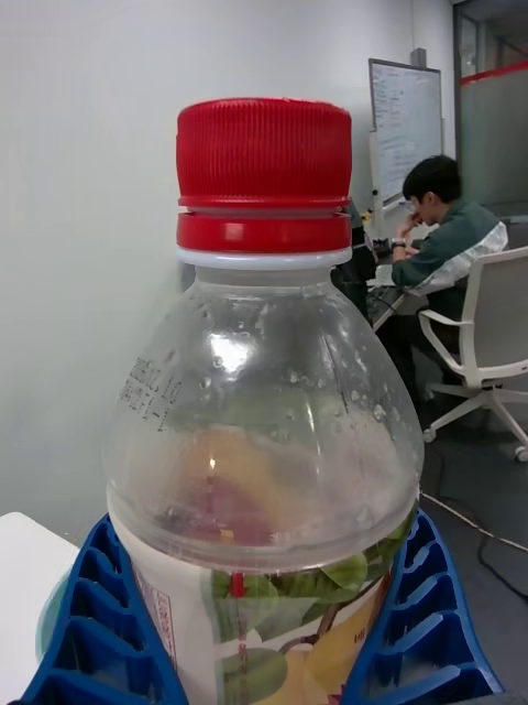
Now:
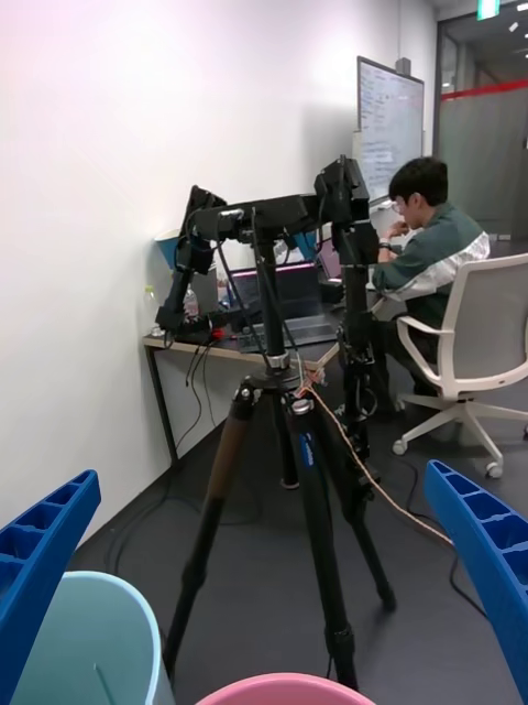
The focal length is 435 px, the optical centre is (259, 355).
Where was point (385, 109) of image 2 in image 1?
[400, 105]
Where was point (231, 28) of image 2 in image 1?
[244, 49]
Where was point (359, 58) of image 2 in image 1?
[370, 60]
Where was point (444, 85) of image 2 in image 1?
[464, 67]
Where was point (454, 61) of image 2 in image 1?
[474, 41]
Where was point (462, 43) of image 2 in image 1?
[481, 22]
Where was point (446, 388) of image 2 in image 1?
[469, 376]
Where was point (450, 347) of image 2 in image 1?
[471, 337]
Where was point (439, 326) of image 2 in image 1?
[459, 318]
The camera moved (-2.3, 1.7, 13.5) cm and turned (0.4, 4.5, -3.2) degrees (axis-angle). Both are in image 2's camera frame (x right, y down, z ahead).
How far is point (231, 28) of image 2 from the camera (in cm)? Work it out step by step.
Match in image 1: (244, 49)
Lens distortion: too large to triangulate
Estimated depth: about 205.2 cm
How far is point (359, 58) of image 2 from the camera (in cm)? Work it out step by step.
Match in image 1: (370, 60)
Lens distortion: too large to triangulate
Estimated depth: about 266.2 cm
